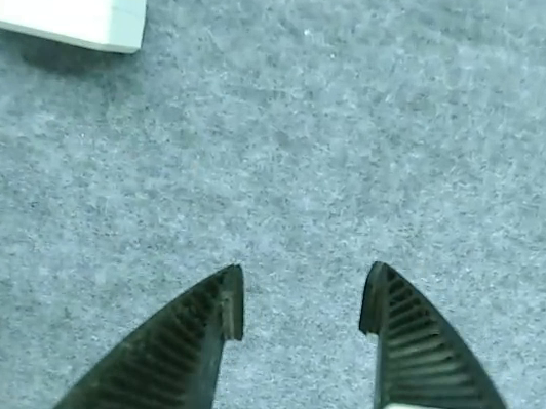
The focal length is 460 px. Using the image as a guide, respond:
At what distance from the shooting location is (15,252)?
0.190 m

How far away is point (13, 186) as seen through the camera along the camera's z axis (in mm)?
179

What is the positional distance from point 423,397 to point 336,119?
0.110 meters

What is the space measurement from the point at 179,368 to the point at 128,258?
11.0 centimetres

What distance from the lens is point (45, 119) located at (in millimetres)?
170

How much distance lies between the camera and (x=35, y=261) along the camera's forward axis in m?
0.192

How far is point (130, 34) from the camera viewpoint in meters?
0.151

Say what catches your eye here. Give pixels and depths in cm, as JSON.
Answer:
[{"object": "white socket block", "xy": [46, 1], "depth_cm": 13.2}]

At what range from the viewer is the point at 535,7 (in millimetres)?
157

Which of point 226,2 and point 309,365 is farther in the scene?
point 309,365

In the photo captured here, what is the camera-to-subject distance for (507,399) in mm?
219

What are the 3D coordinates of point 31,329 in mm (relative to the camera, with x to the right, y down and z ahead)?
(-105, 54, 204)

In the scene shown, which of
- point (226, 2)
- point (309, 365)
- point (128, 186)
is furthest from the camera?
point (309, 365)

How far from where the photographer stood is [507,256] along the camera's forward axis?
7.53 inches

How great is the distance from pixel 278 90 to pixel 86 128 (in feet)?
0.236

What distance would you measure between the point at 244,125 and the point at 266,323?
88 mm

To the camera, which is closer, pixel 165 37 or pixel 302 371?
pixel 165 37

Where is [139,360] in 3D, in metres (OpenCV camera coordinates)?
(-0.026, 0.030, 0.090)
